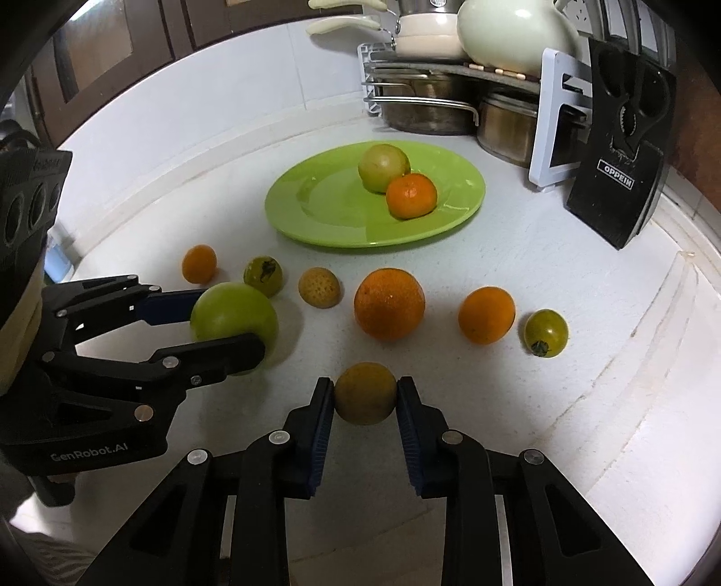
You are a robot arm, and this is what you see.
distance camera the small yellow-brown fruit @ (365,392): 10.4 cm
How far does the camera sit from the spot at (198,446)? 13.2 cm
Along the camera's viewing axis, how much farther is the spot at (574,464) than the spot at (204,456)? 3.7 cm
